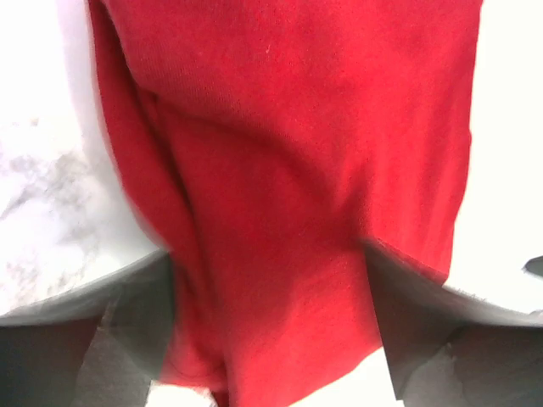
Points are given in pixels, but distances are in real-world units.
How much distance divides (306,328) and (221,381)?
45 millimetres

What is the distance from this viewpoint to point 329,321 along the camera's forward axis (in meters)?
0.154

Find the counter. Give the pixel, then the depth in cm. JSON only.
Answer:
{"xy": [34, 102], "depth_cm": 10.5}

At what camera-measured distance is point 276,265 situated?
0.133m

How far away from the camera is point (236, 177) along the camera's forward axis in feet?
0.390

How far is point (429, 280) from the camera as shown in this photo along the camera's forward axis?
0.309 feet

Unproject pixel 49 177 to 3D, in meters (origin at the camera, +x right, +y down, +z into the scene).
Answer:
(-0.078, -0.009, 0.114)

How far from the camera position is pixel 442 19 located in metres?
0.167

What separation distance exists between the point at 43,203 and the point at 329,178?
10.5 centimetres

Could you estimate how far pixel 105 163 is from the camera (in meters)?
0.122

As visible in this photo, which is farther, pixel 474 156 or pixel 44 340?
pixel 474 156

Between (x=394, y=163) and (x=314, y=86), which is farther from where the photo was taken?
(x=394, y=163)

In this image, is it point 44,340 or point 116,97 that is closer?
point 44,340

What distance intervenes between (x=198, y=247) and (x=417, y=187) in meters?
0.129

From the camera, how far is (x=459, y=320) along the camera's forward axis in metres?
0.061

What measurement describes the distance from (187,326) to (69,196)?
0.209 ft

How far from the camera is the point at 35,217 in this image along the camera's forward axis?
0.115 meters

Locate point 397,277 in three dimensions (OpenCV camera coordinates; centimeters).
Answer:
(3.5, 2.1, 9.6)
